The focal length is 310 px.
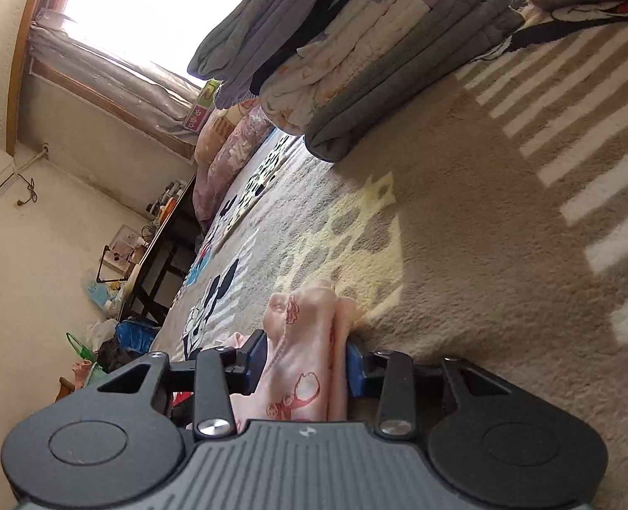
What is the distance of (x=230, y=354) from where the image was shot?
0.10 metres

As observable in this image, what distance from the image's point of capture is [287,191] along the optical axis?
0.39 meters

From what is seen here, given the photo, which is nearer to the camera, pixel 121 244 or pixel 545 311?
pixel 545 311

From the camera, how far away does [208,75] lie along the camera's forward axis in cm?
26.2

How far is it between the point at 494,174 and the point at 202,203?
149.1 centimetres

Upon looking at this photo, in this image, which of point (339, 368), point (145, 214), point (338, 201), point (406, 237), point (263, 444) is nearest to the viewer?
point (263, 444)

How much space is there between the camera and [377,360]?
9.6 centimetres

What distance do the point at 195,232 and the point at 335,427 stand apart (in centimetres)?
236.5

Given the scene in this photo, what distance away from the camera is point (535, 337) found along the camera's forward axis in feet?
0.25

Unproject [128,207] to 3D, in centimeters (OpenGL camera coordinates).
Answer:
(-146.6, 38.9, -212.9)

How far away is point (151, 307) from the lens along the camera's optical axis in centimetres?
140.8

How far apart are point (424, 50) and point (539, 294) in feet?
0.67

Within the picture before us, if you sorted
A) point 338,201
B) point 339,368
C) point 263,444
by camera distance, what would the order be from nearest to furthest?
point 263,444
point 339,368
point 338,201

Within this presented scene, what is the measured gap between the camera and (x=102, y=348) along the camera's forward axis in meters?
1.22

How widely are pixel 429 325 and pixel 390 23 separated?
0.725ft

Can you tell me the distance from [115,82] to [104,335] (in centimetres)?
141.7

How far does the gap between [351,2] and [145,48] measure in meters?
1.71

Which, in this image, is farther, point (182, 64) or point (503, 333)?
point (182, 64)

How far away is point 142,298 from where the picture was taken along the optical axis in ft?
4.40

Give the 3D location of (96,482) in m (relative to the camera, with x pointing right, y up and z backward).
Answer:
(-0.036, -0.038, -0.031)

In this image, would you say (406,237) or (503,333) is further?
(406,237)

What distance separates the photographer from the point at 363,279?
17.5cm

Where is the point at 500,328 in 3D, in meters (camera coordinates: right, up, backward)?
(0.064, -0.025, -0.090)
